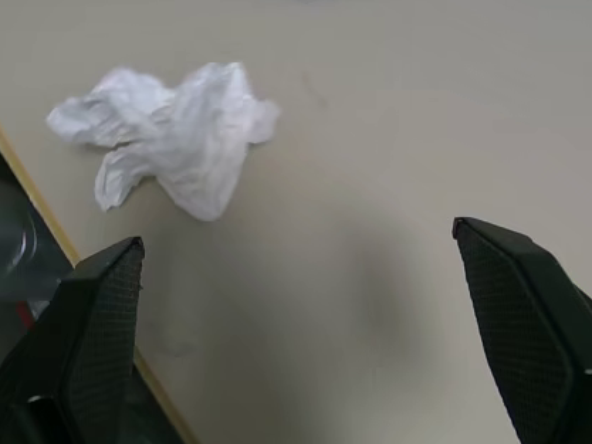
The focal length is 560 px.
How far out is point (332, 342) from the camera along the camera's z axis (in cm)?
17.9

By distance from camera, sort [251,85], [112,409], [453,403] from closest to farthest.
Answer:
[112,409] < [453,403] < [251,85]

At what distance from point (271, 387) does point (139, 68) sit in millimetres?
142

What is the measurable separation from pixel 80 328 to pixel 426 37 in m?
0.206

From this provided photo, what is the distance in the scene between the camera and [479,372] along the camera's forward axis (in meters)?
0.178

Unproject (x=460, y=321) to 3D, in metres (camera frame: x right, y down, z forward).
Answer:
(0.053, 0.032, 0.185)

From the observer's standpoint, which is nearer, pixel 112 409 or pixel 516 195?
pixel 112 409

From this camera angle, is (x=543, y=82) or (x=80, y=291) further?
(x=543, y=82)

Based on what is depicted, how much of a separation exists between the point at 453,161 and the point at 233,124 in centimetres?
8.5

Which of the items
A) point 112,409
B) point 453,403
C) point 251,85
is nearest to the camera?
point 112,409

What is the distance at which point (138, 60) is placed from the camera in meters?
0.232

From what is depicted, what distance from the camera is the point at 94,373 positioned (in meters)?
0.093

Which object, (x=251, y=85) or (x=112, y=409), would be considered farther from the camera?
(x=251, y=85)

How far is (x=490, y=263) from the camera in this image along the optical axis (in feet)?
0.373

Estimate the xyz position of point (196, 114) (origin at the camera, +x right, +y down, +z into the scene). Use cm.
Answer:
(-3.9, -4.2, 21.4)

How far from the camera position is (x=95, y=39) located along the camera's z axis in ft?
0.775

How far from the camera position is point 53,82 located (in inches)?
8.81

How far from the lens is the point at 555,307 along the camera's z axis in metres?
0.092

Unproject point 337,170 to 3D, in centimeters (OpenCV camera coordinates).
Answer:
(1.5, -1.9, 21.1)

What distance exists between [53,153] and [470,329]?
0.536 ft

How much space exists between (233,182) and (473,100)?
0.105m

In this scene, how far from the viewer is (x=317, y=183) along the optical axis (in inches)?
8.16

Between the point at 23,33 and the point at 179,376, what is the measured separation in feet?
0.551
